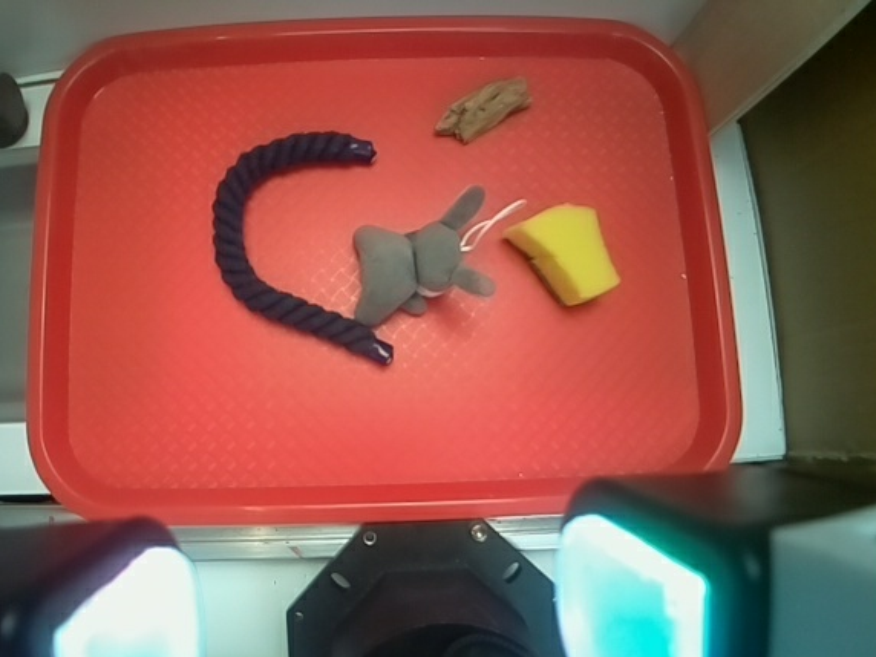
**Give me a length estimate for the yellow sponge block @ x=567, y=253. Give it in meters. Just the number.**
0.055

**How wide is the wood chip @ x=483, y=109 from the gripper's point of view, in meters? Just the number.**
0.025

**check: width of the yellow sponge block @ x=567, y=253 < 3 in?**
Yep

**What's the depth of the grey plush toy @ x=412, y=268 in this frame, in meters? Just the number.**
0.272

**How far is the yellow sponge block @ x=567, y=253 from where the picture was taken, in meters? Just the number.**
0.276

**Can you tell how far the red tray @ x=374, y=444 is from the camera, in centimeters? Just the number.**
29.3

